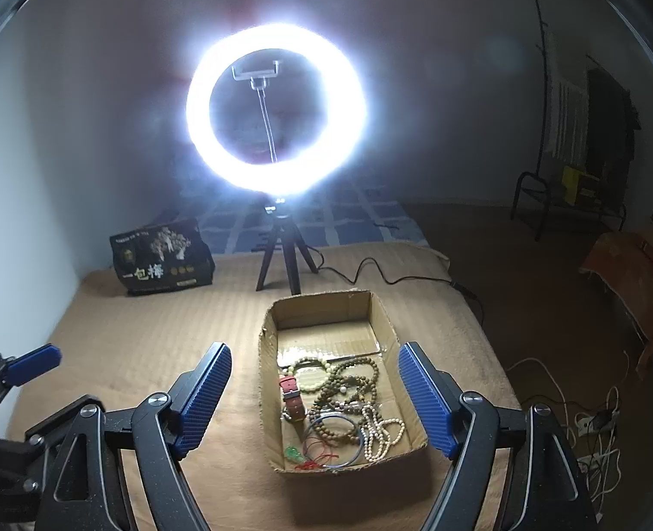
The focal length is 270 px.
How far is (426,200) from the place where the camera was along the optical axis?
5.733 ft

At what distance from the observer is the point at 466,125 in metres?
1.414

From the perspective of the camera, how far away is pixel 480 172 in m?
1.591

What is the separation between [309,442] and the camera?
0.879ft

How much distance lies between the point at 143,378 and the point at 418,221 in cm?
152.3

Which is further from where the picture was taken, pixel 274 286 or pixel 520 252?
pixel 520 252

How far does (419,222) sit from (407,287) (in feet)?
3.658

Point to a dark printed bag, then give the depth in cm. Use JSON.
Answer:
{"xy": [161, 259], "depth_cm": 49.9}

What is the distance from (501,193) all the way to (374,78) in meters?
1.235

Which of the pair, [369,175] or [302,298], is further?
[369,175]

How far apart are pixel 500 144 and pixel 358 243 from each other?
5.317 feet

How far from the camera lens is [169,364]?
36.9 centimetres

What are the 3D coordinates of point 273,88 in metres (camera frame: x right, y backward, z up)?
(-0.070, -0.305, 0.247)

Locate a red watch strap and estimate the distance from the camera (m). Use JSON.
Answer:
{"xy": [292, 397], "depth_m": 0.271}

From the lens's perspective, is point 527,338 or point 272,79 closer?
point 272,79

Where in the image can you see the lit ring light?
(276,110)

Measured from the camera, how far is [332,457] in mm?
251

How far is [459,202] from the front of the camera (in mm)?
1729

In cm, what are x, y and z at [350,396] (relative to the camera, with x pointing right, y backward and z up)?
(3.3, -32.4, -17.5)

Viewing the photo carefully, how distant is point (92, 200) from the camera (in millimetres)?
584
